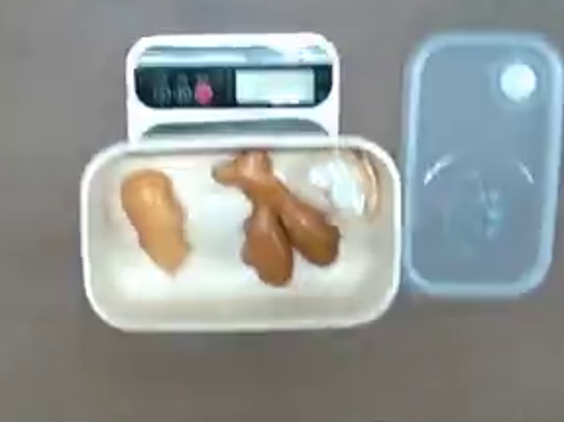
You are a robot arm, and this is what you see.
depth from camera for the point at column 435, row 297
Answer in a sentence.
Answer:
From the viewpoint of this photo, the point at column 435, row 297 is 58.9 cm away.
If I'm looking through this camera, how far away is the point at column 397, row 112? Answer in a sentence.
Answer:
The distance from the camera to the point at column 397, row 112 comes out to 56.5 cm.
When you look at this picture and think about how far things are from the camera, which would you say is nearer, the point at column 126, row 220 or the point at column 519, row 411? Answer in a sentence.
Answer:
Comparing the point at column 126, row 220 and the point at column 519, row 411, the smaller distance from the camera belongs to the point at column 126, row 220.
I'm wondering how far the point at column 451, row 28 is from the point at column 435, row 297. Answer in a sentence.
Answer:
In the real scene, the point at column 435, row 297 and the point at column 451, row 28 are separated by 19.9 cm, point to point.
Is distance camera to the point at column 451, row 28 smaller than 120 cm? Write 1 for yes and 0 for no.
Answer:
1
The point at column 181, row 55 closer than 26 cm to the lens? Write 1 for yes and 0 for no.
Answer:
0
